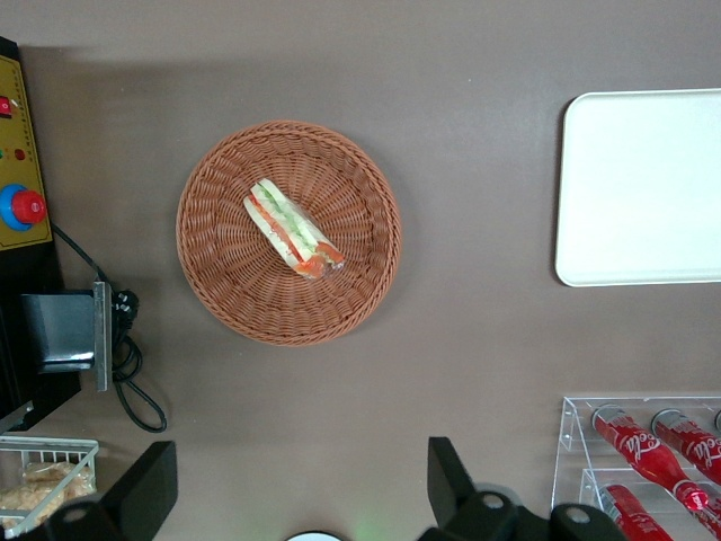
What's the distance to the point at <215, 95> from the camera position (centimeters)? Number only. 58.3
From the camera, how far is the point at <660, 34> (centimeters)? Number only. 57.2
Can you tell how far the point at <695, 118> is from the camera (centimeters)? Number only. 58.9
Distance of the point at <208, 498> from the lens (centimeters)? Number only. 69.3
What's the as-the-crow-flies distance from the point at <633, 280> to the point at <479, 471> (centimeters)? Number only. 37.2
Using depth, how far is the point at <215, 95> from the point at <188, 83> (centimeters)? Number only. 3.8
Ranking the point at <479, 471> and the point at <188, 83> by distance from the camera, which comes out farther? point at <479, 471>
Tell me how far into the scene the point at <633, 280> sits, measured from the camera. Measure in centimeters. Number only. 62.8
